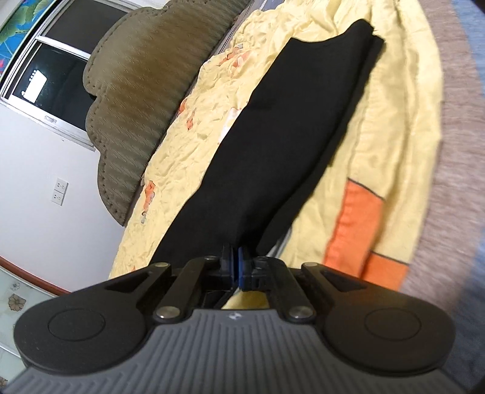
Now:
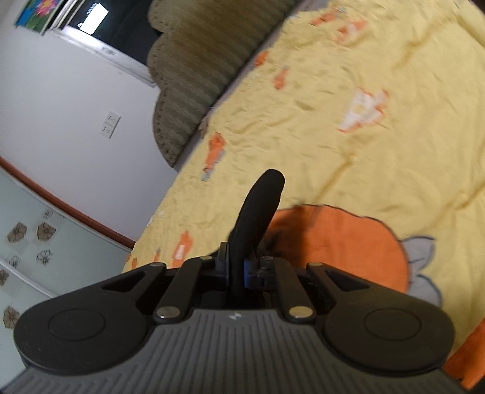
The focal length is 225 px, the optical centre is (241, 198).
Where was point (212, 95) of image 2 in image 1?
[147, 151]
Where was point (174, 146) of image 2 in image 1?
[121, 205]
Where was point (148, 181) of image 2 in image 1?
[103, 243]
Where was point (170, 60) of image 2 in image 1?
[106, 122]
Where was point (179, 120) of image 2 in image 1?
[121, 179]
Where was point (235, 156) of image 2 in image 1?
[161, 193]
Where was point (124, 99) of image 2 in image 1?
[69, 166]
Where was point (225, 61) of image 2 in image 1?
[155, 116]
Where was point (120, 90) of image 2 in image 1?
[64, 156]
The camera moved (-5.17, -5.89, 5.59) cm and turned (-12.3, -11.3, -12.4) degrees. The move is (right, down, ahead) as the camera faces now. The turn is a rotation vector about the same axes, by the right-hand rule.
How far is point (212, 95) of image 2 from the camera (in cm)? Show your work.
Match in image 1: (147, 151)
Lens distortion: too large to triangulate
Depth by eye ≈ 124.8 cm
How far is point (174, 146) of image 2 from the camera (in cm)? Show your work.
Match in image 1: (121, 205)
Lens distortion: too large to triangulate
Depth by eye ≈ 133.5 cm
